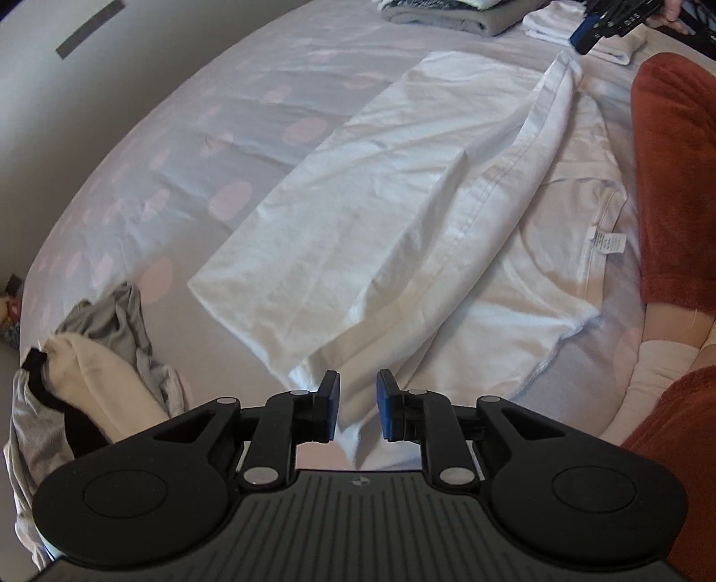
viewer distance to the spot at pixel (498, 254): 262 mm
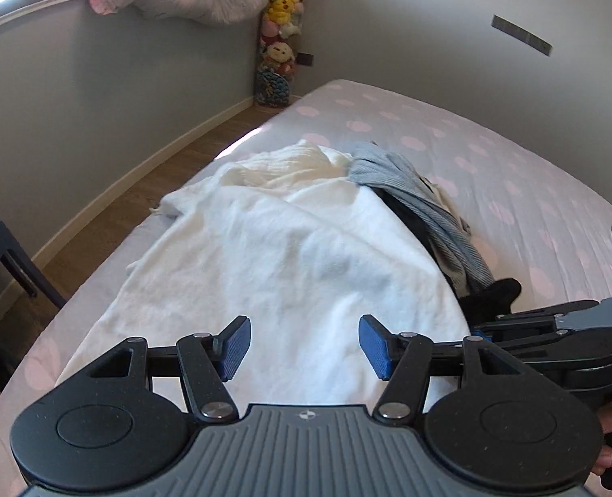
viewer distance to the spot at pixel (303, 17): 1527 mm
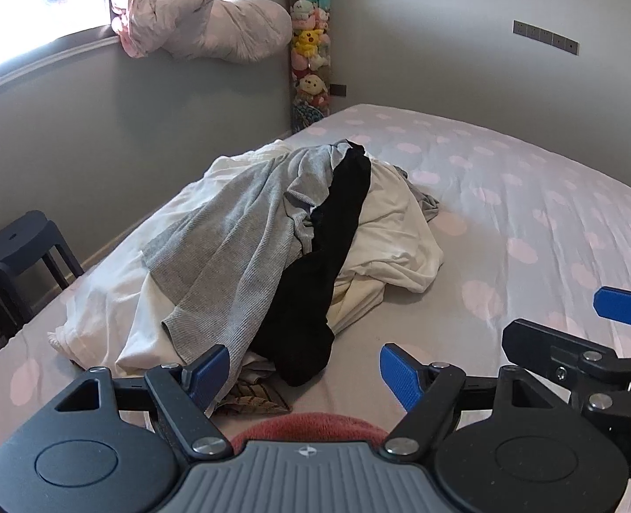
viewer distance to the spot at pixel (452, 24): 1456 mm
